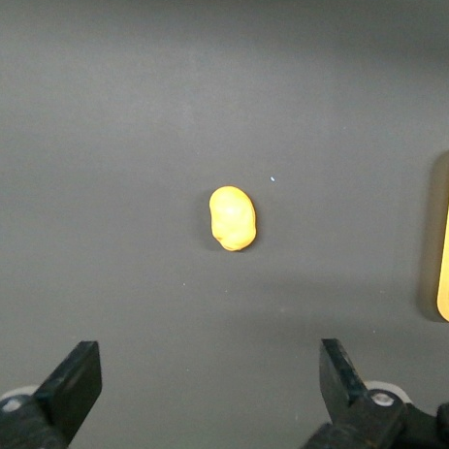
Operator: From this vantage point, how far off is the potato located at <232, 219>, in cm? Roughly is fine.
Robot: Seen from the camera, the potato located at <232, 219> lies at a depth of 54 centimeters.
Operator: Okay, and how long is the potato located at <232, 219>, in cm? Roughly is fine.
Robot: The maximum extent of the potato located at <232, 219> is roughly 9 centimeters.
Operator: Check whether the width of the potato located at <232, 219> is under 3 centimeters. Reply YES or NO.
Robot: NO
